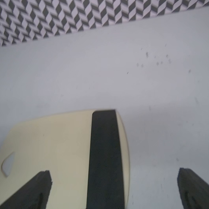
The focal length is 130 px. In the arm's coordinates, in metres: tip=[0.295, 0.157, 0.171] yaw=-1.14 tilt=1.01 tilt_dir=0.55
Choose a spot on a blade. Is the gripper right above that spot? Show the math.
Blade: at (105, 149)
Where the gripper would land: (118, 177)
Offset right in the image ~ -0.022 m
Offset up in the image ~ 0.044 m
Image right, in the arm's axes = (cos(yaw), sin(yaw)) = (cos(-1.14), sin(-1.14)) = (0.418, -0.909)
Image up, in the arm's axes = (-sin(yaw), cos(yaw)) = (0.909, 0.418)
Move = offset right * image right + offset up * image up = -0.022 * (0.418, -0.909) + 0.044 * (0.909, 0.418) = (0.031, 0.038) m
New position = tip + move = (0.295, 0.157) + (0.031, 0.038) = (0.326, 0.195) m
Length of the move = sqrt(0.031**2 + 0.038**2) = 0.049 m
Lined up (within 0.02 m)? 0.049 >= 0.02, so no
